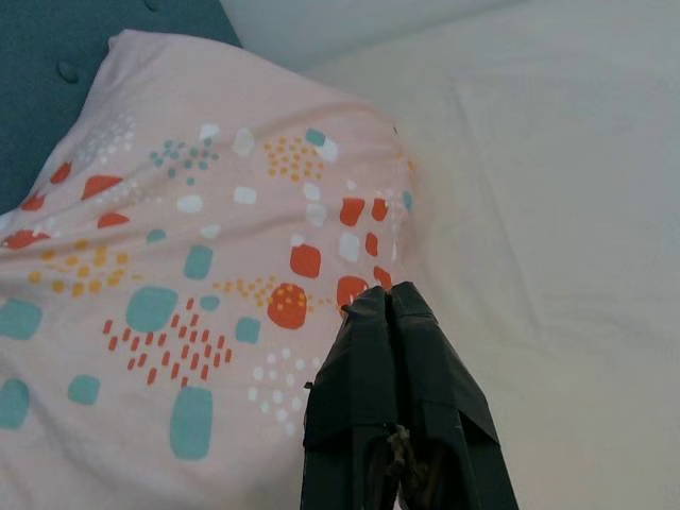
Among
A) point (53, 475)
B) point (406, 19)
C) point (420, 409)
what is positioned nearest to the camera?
point (420, 409)

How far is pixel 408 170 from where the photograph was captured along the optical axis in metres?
0.51

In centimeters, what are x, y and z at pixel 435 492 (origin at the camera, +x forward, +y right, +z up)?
(6.4, 1.4, -3.7)

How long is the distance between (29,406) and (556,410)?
1.112ft

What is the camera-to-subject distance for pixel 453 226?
1.544 feet

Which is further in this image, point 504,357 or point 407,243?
point 407,243

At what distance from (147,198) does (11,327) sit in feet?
0.39

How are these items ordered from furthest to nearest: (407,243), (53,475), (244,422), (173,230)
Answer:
1. (407,243)
2. (173,230)
3. (244,422)
4. (53,475)

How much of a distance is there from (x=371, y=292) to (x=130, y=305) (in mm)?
210

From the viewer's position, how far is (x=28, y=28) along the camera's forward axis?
0.41 m

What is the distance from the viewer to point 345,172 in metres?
0.40

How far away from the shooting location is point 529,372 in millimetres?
350

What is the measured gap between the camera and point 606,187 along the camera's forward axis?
0.44m

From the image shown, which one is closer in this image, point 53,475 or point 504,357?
point 53,475

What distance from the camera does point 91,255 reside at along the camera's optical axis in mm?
272

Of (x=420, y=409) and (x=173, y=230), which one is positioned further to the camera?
(x=173, y=230)

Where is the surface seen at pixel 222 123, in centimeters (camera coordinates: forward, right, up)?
(36.9, -10.1, 10.5)

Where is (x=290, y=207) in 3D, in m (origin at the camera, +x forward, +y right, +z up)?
(0.348, -0.041, 0.032)

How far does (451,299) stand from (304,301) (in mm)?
172

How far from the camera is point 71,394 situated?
220mm

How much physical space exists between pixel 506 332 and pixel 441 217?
0.16 metres

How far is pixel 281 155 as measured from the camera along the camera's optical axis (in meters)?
0.38

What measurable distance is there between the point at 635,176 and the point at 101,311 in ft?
1.61
